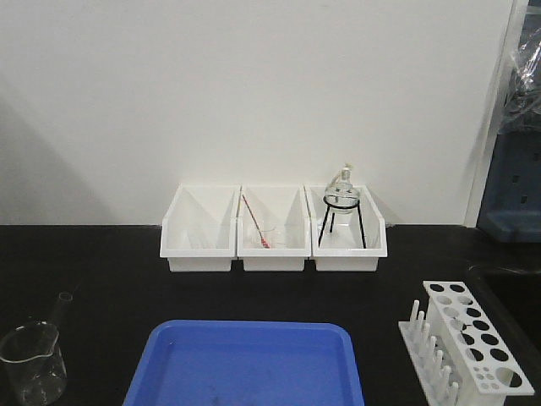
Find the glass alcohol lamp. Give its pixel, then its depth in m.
(341, 194), 0.930 m
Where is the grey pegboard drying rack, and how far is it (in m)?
(516, 154), 0.978 m
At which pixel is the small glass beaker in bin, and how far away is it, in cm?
(267, 235), 99.8 cm
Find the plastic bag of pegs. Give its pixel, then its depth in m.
(521, 116), 0.877 m
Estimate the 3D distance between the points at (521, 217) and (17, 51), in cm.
123.3
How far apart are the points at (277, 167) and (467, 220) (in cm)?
51.1
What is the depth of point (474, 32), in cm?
90.2
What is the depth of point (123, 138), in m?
1.000
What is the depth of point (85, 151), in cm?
101.7
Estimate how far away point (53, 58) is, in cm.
92.2
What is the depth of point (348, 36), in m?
0.906
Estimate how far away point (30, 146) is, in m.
0.999
